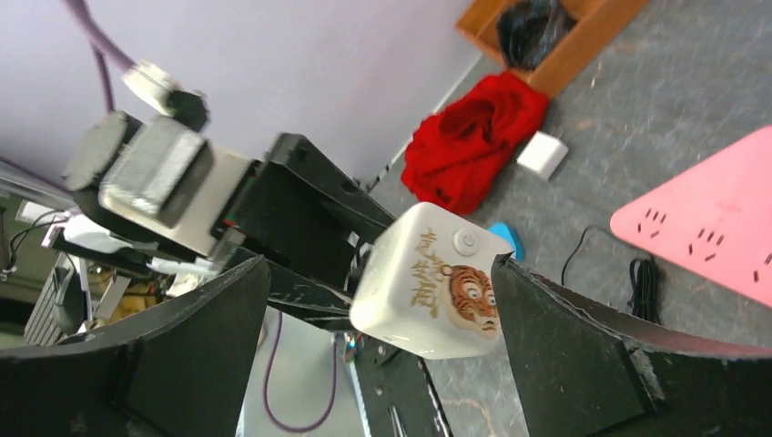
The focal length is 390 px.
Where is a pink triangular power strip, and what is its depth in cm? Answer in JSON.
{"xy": [698, 222], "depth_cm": 30.0}
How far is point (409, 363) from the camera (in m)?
0.515
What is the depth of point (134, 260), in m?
0.503
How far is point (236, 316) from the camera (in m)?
0.116
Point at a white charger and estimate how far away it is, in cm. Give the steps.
Pixel: (545, 150)
Endpoints: (531, 170), (555, 137)
Apparent size = sqrt((555 - 531)**2 + (170 - 137)**2) = 41 px
Physical size ~ 4.5 cm
Distance from the camera = focal length * physical size / apparent size = 390 * 4.5 / 41 = 42.8 cm
